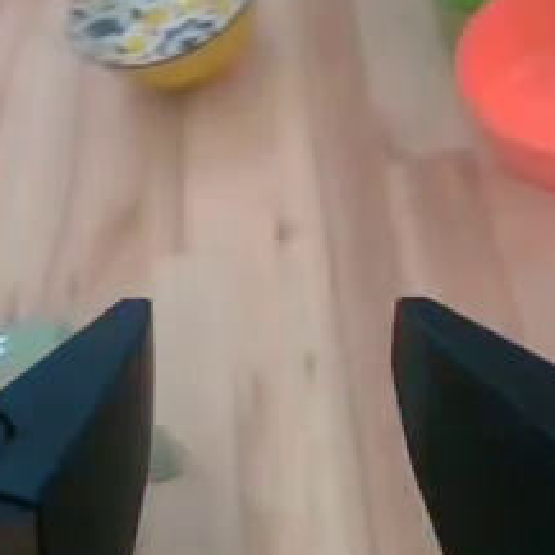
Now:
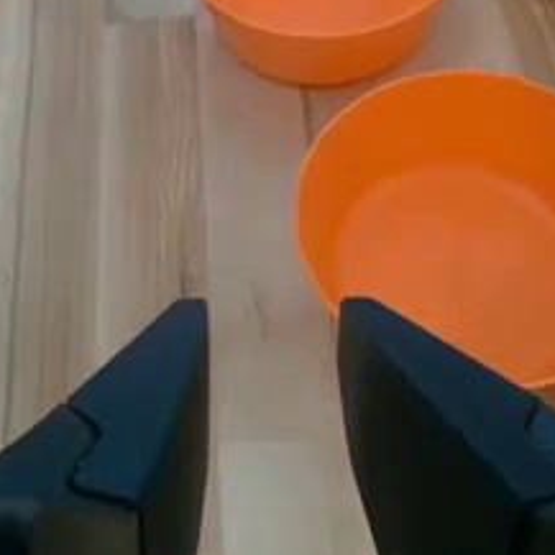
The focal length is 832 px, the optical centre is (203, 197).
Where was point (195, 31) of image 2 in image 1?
[476, 161]
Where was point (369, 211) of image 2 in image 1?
out of view
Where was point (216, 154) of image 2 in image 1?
[521, 282]
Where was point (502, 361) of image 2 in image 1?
out of view
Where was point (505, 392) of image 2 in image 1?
on the gripper
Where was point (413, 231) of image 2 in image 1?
out of view
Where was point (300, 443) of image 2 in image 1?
out of view
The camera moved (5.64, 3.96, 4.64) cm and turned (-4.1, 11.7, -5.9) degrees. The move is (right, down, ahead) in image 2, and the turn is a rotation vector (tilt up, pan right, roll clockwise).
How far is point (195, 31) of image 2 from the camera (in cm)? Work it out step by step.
Same point in image 1: (476, 161)
Lens distortion: small
Without the rotation = (476, 161) rotated by (4.1, -11.7, 5.9) degrees = (303, 123)
Shift in x = 303 − 195 = 108 px
Pixels from centre = 303 − 203 = 100 px
Depth = (focal length × move right − pixels from centre × move ahead) / shift = (832 × 5.64 − 100 × 4.64) / 108 = (4692.48 − 464) / 108 = 4228.48 / 108 = 39.2 cm
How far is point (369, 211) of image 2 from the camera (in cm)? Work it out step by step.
Same point in image 1: out of view, so can't triangulate
Depth ≈ 32.1 cm
